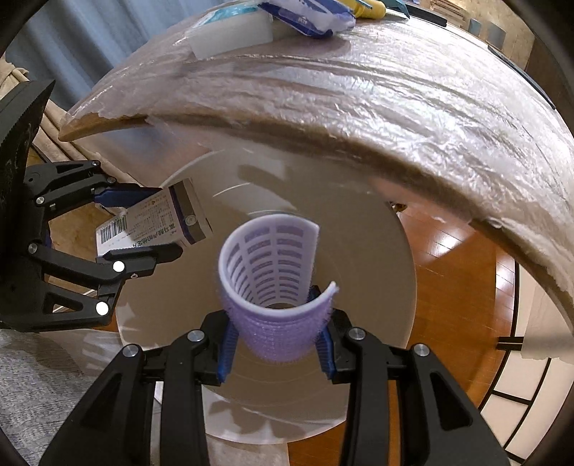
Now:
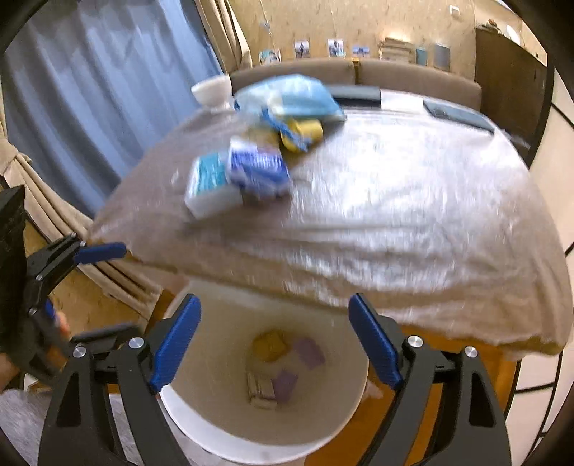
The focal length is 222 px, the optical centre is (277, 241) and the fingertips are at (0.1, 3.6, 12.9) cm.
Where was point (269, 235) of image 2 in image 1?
[309, 65]
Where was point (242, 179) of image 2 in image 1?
[282, 0]
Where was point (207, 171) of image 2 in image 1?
[227, 10]
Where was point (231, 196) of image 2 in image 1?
[257, 28]
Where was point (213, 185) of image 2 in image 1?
[233, 14]
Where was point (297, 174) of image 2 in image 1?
[353, 30]
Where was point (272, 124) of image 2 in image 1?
out of view
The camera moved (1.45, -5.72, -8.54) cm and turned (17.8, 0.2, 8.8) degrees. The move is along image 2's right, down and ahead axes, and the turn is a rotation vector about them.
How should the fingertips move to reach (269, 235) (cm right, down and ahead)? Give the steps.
Match in image 1: (309, 65)
Lens distortion: too large to triangulate
Depth by eye ≈ 19.7 cm
Right of the camera = (x − centre x) × depth ÷ focal length = (269 − 277) × 19.7 ÷ 222 = -0.7 cm
Down from the camera = (y − centre y) × depth ÷ focal length = (235 − 241) × 19.7 ÷ 222 = -0.5 cm
From the fingertips = (right, down, depth) − fingertips = (-0.7, -0.5, 19.7) − (0.1, 3.6, 12.9) = (-0.8, -4.1, 6.8) cm
Between the fingers? no
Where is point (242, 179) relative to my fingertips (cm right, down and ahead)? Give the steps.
Match in image 1: (282, 0)
Lens distortion: too large to triangulate
Depth by eye ≈ 19.8 cm
Right of the camera ≈ -3.3 cm
Down from the camera ≈ -5.7 cm
From the fingertips = (right, down, depth) − fingertips = (-3.3, -5.7, 19.8) − (0.1, 3.6, 12.9) = (-3.4, -9.3, 6.9) cm
Between the fingers? no
